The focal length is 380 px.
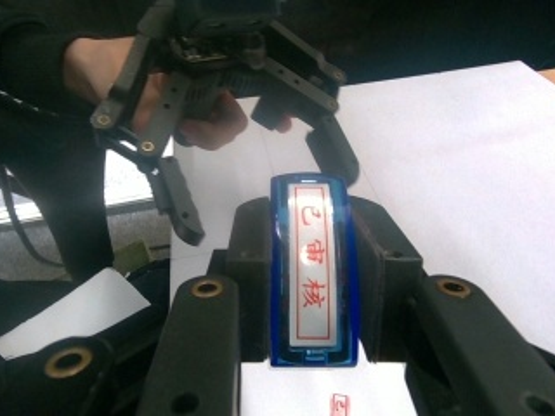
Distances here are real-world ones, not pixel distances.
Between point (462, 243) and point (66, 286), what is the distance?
358mm

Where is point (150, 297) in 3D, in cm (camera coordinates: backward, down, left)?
(-35.9, 8.5, 12.2)

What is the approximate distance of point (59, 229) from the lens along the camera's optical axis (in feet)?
1.516

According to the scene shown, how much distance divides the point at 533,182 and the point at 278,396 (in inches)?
12.45

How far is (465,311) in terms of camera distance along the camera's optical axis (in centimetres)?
6.4

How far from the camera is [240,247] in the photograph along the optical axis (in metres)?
0.079

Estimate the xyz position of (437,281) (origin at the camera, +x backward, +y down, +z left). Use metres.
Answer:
(-0.073, 0.014, -0.031)

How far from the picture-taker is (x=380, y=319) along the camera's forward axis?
7.6cm

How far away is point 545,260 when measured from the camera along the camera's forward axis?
30.8cm

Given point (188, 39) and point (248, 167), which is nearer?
point (188, 39)

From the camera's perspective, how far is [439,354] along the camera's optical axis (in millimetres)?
61

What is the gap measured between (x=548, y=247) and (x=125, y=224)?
4.108 ft

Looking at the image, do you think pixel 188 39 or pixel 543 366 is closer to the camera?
pixel 543 366

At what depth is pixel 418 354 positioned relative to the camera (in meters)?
0.072

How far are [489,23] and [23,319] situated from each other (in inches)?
48.50

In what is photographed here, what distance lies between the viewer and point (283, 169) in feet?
1.324

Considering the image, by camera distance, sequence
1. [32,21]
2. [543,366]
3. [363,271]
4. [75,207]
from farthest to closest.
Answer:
1. [75,207]
2. [32,21]
3. [363,271]
4. [543,366]
